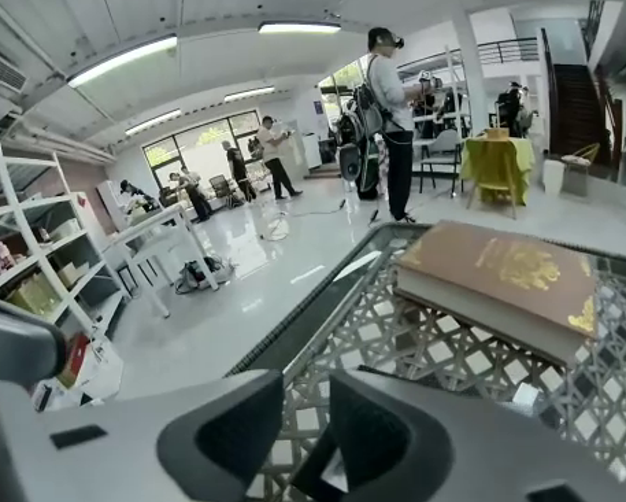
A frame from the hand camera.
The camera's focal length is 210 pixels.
the black metal lattice table located at 462,364 camera distance ... 6.2 inches
the spot at 477,185 depth from viewpoint ... 67.9 inches
